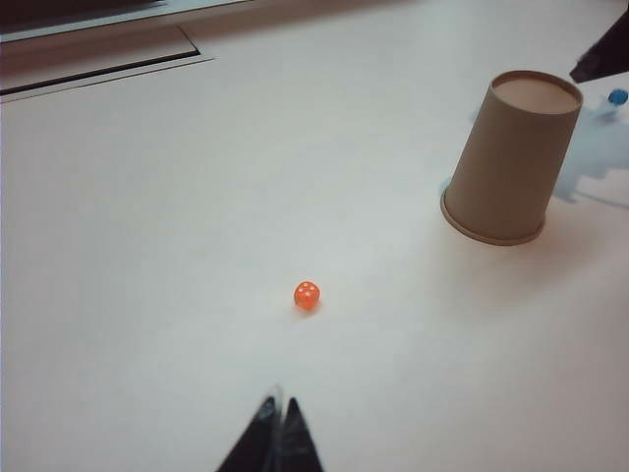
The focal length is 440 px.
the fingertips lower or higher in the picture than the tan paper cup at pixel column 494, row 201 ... lower
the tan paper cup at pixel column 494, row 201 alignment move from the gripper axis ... right: 11.6 centimetres; down: 3.8 centimetres
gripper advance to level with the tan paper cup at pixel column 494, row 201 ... 19.5 centimetres
